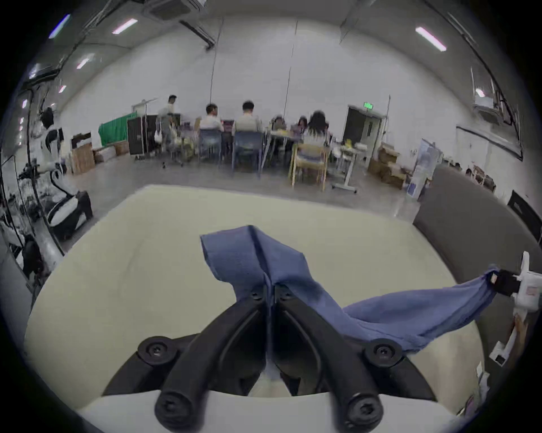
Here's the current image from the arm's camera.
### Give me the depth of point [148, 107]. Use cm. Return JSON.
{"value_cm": 424.0}

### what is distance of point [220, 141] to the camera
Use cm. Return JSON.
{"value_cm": 272.8}

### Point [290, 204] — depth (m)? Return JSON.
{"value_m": 0.891}

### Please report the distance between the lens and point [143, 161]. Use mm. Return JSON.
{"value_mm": 3343}

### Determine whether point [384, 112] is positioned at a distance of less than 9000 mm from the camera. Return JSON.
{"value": true}

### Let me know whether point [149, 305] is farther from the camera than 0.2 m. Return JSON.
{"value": true}

